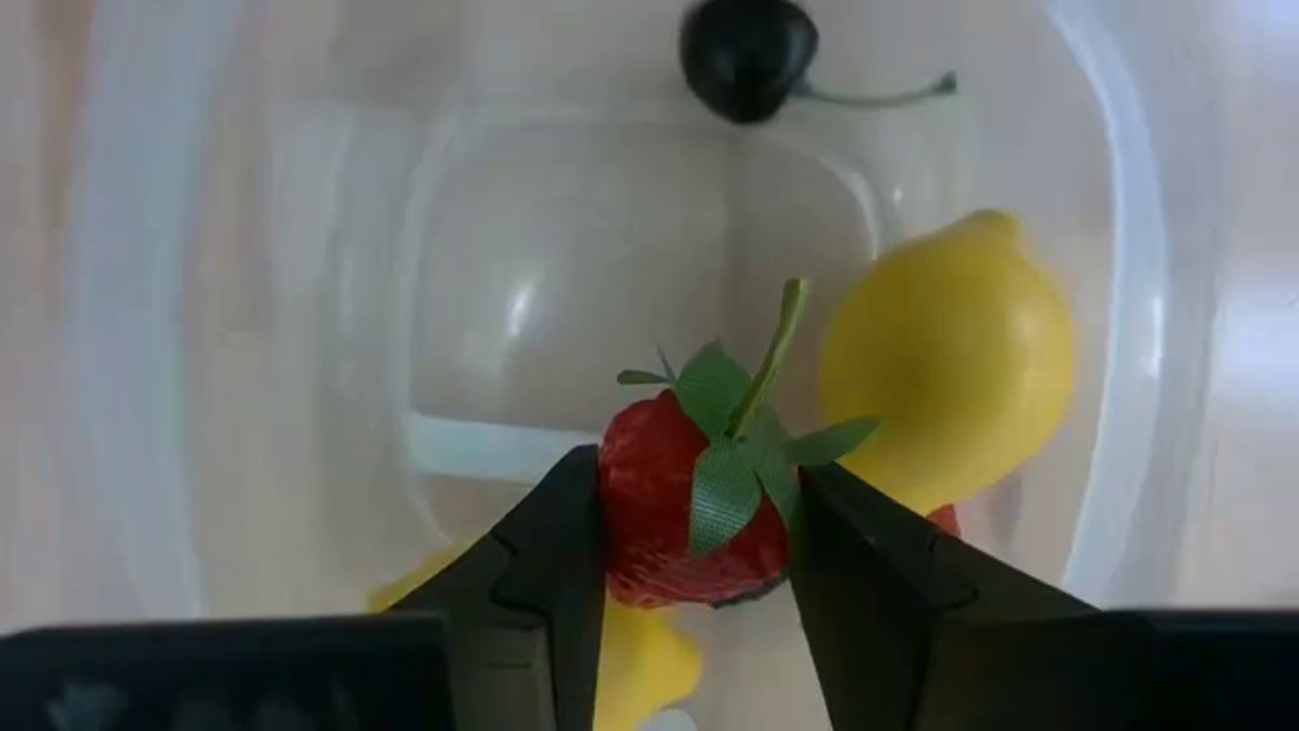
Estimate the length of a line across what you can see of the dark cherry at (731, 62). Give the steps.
Physical size ≈ 2.5 cm
Edges: (680, 62), (810, 62)
Size in the image = 810 − 680 = 130 px
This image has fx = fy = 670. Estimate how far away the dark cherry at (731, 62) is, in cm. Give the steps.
Distance from the camera = focal length × physical size ÷ size in the image = 670 × 2.5 ÷ 130 = 12.9 cm
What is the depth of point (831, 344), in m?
0.129
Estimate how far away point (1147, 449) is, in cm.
16.4
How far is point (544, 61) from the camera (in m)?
0.140
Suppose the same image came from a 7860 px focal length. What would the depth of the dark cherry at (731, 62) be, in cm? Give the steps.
Distance from the camera = focal length × physical size ÷ size in the image = 7860 × 2.5 ÷ 130 = 151.2 cm
